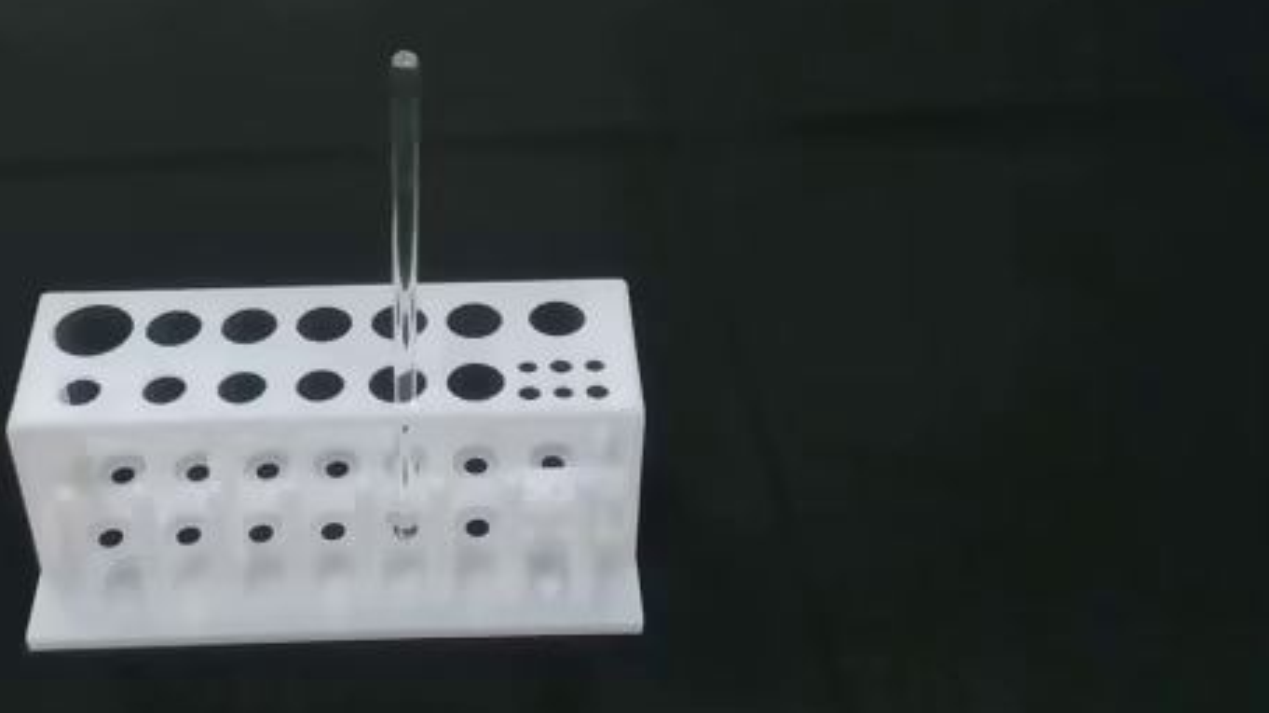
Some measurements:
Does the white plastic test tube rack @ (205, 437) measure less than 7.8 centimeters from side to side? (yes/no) no
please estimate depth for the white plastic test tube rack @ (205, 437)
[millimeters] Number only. 614
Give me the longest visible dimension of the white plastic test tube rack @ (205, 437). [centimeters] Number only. 22.6
